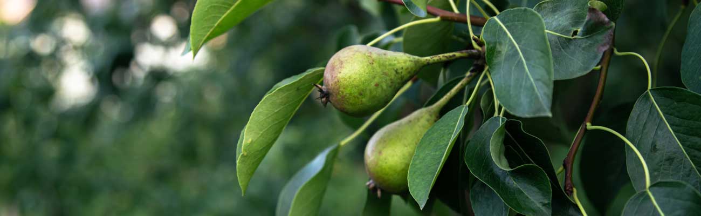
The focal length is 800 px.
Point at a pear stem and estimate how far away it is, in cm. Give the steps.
Pixel: (452, 56)
Opposite edges: (423, 60), (481, 53)
Span in the image = sqrt((481 - 423)**2 + (60 - 53)**2) = 58 px
Actual span ~ 3.1 cm
Distance = focal length * actual span / span in the image = 800 * 3.1 / 58 = 42.8 cm
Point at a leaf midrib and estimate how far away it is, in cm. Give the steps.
Pixel: (521, 60)
Opposite edges: (496, 17), (546, 107)
Span in the image = sqrt((546 - 496)**2 + (107 - 17)**2) = 103 px
Actual span ~ 4.5 cm
Distance = focal length * actual span / span in the image = 800 * 4.5 / 103 = 35.0 cm
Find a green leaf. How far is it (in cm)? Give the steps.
Pixel: (271, 121)
Opposite edges: (236, 174), (310, 68)
Span in the image = sqrt((310 - 236)**2 + (174 - 68)**2) = 129 px
Actual span ~ 6.8 cm
Distance = focal length * actual span / span in the image = 800 * 6.8 / 129 = 42.2 cm
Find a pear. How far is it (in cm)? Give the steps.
Pixel: (371, 77)
Opposite edges: (320, 91), (476, 51)
Span in the image = sqrt((476 - 320)**2 + (91 - 51)**2) = 161 px
Actual span ~ 8.3 cm
Distance = focal length * actual span / span in the image = 800 * 8.3 / 161 = 41.2 cm
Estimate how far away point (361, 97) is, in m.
0.407
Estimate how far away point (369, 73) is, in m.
0.406
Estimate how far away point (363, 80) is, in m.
0.405
